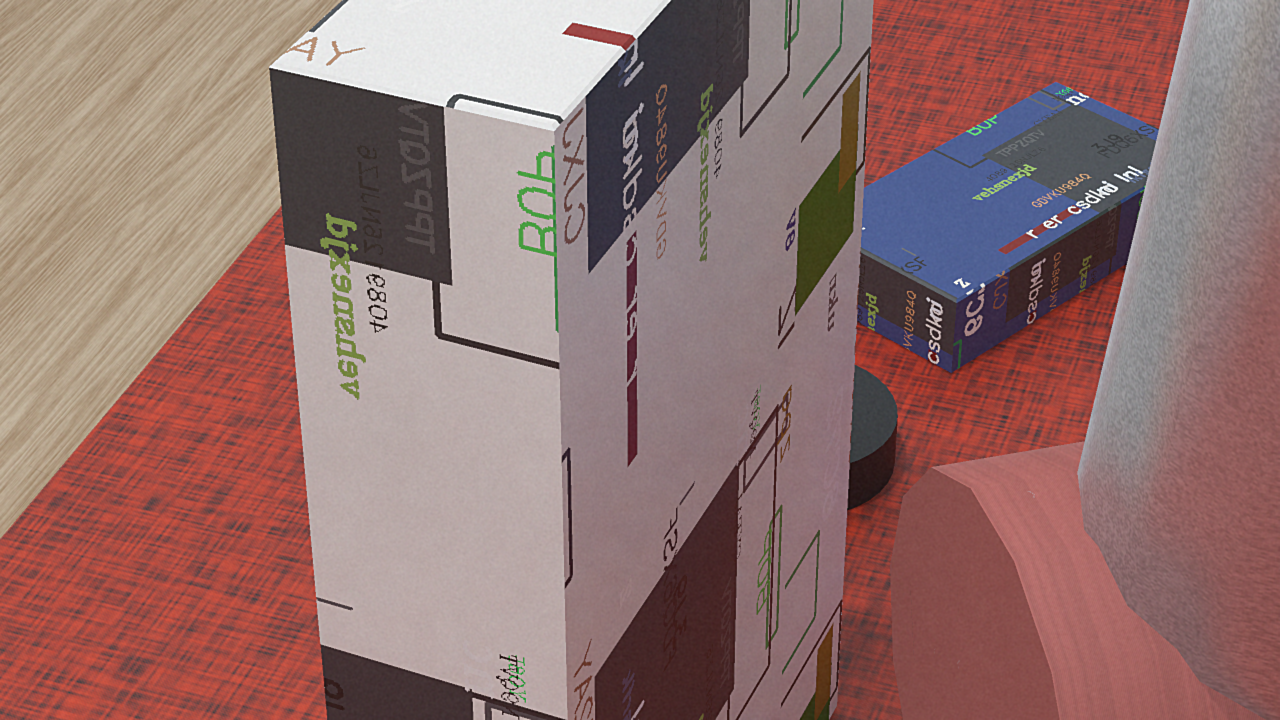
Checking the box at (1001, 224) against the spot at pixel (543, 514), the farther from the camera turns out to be the box at (1001, 224).
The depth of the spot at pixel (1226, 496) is 19 inches.
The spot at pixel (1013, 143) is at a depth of 40 inches.
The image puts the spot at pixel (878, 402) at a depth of 36 inches.
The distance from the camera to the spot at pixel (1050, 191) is 39 inches.
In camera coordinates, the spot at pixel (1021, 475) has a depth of 21 inches.
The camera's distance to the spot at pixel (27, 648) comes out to 33 inches.
